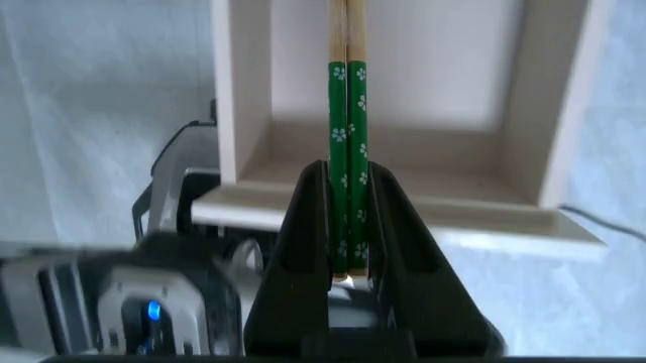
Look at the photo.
### Estimate how far point <34, 139> lies from the drawer near <565, 111> in the physical scene. In cm, please.
approx. 130.2 cm

### Which is nearer to the camera, would you say: point <34, 139> or the drawer near <565, 111>?
the drawer near <565, 111>

### Am I right that point <224, 136> is closer to the camera than point <254, 134>, or not? True or false?
true

### Nearer to camera: point <475, 111>, or point <537, 23>?
point <537, 23>

